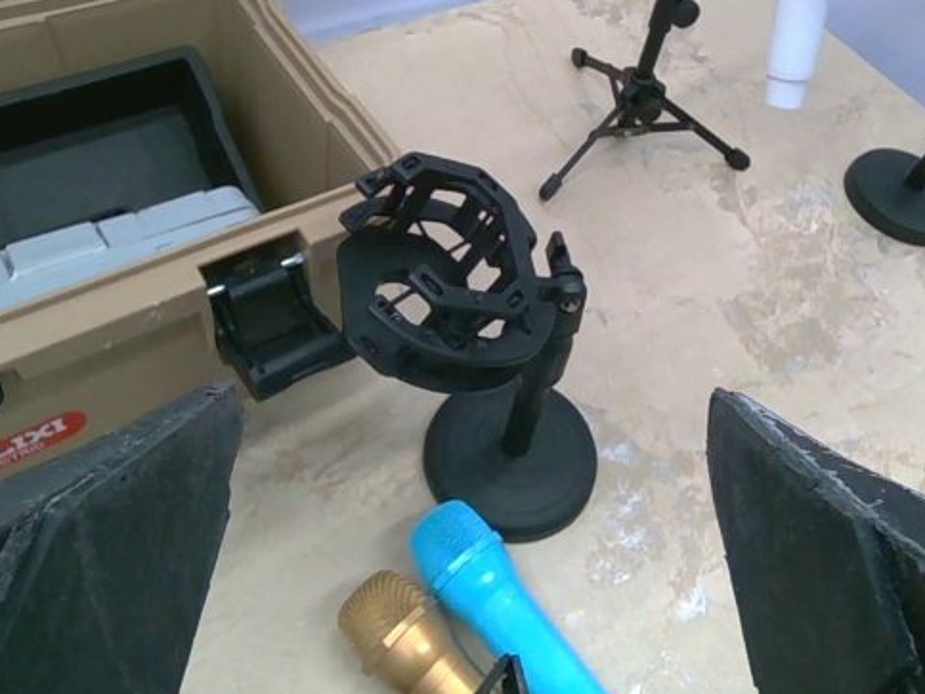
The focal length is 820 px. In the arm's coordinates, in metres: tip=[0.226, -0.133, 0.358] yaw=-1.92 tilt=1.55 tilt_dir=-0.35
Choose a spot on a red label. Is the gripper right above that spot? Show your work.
Red label: at (25, 444)
Going straight down, the gripper lands: below the image
Offset right in the image ≈ -0.202 m
Offset up in the image ≈ 0.122 m
Image right, in the arm's axes = (cos(yaw), sin(yaw)) = (cos(-1.92), sin(-1.92)) = (-0.342, -0.940)
Image up, in the arm's axes = (-sin(yaw), cos(yaw)) = (0.940, -0.342)
Move = offset right * image right + offset up * image up = -0.202 * (-0.342, -0.940) + 0.122 * (0.940, -0.342) = (0.184, 0.148) m
New position = tip + move = (0.226, -0.133) + (0.184, 0.148) = (0.410, 0.015) m
Distance to move = sqrt(0.184^2 + 0.148^2) = 0.236 m
Lined up (within 0.02 m)? 0.236 >= 0.02, so no
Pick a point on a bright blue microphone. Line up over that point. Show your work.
Bright blue microphone: at (457, 549)
Going straight down, the gripper lands: below the image
Offset right in the image ≈ 0.021 m
Offset up in the image ≈ 0.093 m
Image right, in the arm's axes = (cos(yaw), sin(yaw)) = (cos(-1.92), sin(-1.92)) = (-0.342, -0.940)
Image up, in the arm's axes = (-sin(yaw), cos(yaw)) = (0.940, -0.342)
Move = offset right * image right + offset up * image up = 0.021 * (-0.342, -0.940) + 0.093 * (0.940, -0.342) = (0.080, -0.052) m
New position = tip + move = (0.226, -0.133) + (0.080, -0.052) = (0.306, -0.185) m
Distance to move = sqrt(0.080^2 + (-0.052)^2) = 0.095 m
Lined up before moving (within 0.02 m)? 0.095 >= 0.02, so no
